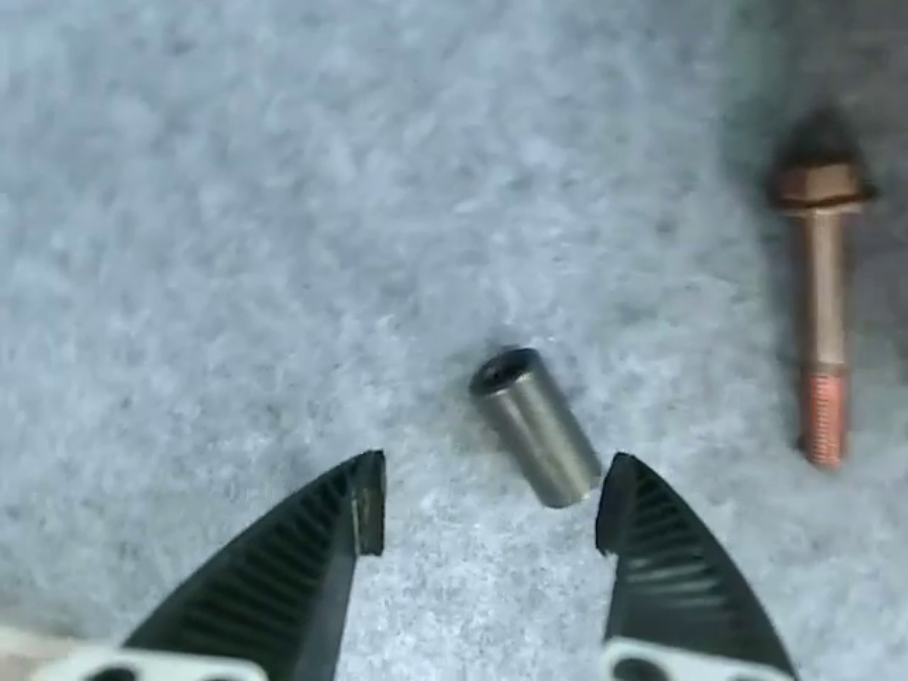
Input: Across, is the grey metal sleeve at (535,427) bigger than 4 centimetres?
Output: nope
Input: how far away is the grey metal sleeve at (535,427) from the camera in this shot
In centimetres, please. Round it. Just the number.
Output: 15
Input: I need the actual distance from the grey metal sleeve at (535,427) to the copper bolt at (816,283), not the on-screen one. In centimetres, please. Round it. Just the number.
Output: 8
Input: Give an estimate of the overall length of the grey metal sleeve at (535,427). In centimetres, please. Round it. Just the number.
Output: 4
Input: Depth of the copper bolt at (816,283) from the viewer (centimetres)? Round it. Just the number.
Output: 15
